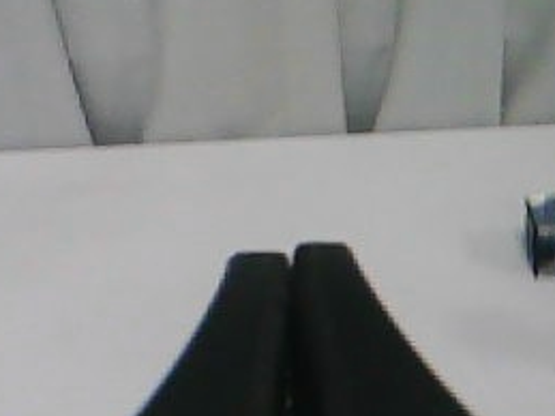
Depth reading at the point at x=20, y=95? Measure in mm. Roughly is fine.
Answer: approx. 622 mm
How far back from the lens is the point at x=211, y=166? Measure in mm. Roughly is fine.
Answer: approx. 626 mm
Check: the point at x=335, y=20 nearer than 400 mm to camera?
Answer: no
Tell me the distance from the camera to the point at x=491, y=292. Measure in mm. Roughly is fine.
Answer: approx. 502 mm
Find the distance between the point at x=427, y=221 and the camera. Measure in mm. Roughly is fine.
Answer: approx. 560 mm
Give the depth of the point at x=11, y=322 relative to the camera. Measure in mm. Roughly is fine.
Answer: approx. 499 mm
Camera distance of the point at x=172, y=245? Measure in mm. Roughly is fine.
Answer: approx. 550 mm
